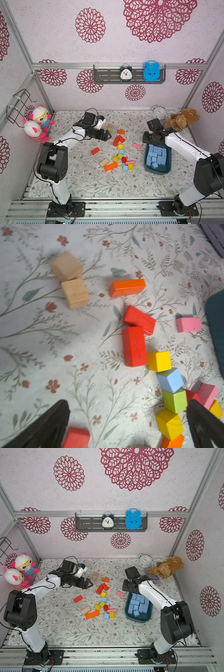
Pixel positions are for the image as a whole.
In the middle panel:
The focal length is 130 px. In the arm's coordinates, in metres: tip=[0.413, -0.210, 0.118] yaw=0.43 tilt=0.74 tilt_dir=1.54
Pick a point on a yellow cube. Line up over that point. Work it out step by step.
Yellow cube: pixel (158, 361)
Spot straight below the gripper: (104, 382)
Offset right in the picture ≈ 0.085 m
Offset up in the picture ≈ 0.028 m
Picture right, in the arm's axes = (cos(yaw), sin(yaw)) = (cos(0.43), sin(0.43)) = (0.909, 0.417)
Picture up, in the arm's axes = (-sin(yaw), cos(yaw)) = (-0.417, 0.909)
Move = offset right · picture right + offset up · picture up = 0.085 · (0.909, 0.417) + 0.028 · (-0.417, 0.909) = (0.066, 0.061) m
Goal = tip + move = (0.413, -0.210) + (0.066, 0.061) = (0.479, -0.149) m
Length of the move = √(0.066² + 0.061²) = 0.090 m
Lined up before the move (within 0.02 m)? 0.090 ≥ 0.02, so no
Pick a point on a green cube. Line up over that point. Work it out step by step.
Green cube: pixel (175, 400)
Spot straight below the gripper: (104, 382)
Offset right in the picture ≈ 0.115 m
Offset up in the picture ≈ -0.032 m
Picture right, in the arm's axes = (cos(yaw), sin(yaw)) = (cos(0.43), sin(0.43)) = (0.909, 0.417)
Picture up, in the arm's axes = (-sin(yaw), cos(yaw)) = (-0.417, 0.909)
Move = offset right · picture right + offset up · picture up = 0.115 · (0.909, 0.417) + (-0.032) · (-0.417, 0.909) = (0.118, 0.019) m
Goal = tip + move = (0.413, -0.210) + (0.118, 0.019) = (0.531, -0.191) m
Length of the move = √(0.118² + 0.019²) = 0.120 m
Lined up before the move (within 0.02 m)? 0.120 ≥ 0.02, so no
